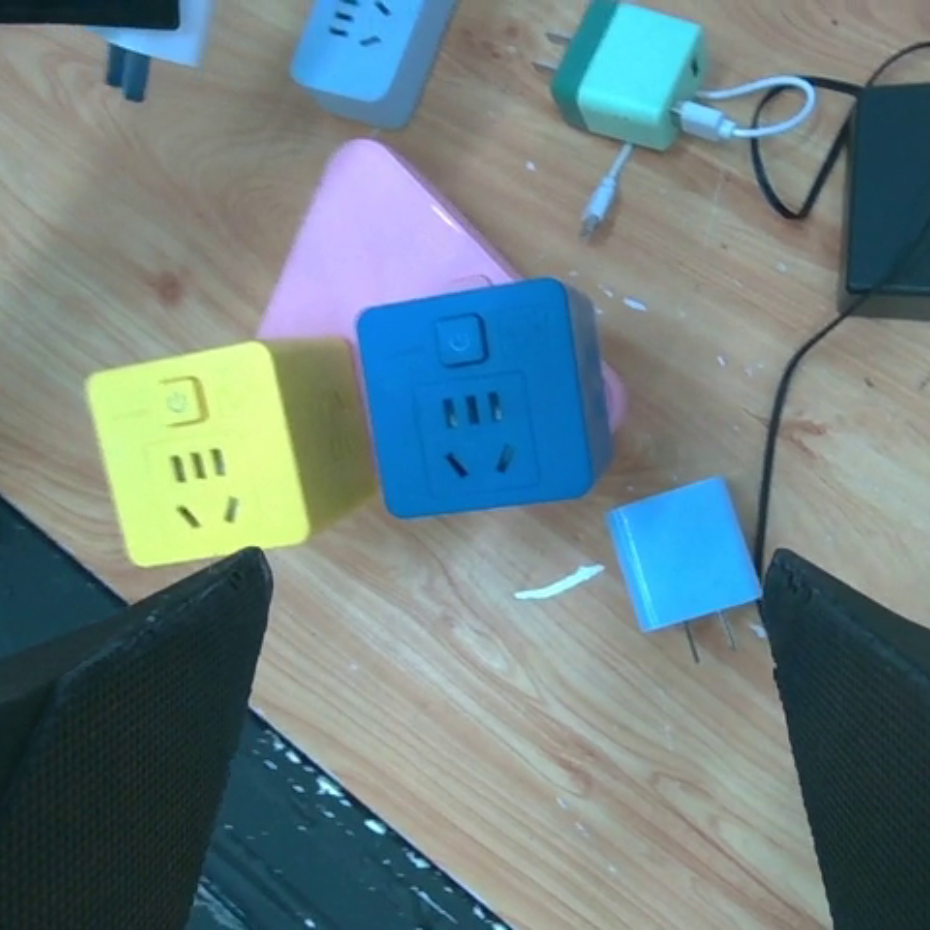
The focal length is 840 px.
If only the gripper can be moved, which way, left or right, should it go in the camera image to line up with the pink adapter?
a: left
b: right
a: left
If this image were a map with north pointing down, which of the white adapter block at (x=371, y=39) or the pink adapter would lie further north?
a: the pink adapter
b: the white adapter block
a: the pink adapter
With y measured downward from the top of the image, whose center has the lower y number, the white adapter block at (x=371, y=39) or the pink adapter?
a: the white adapter block
b: the pink adapter
a: the white adapter block
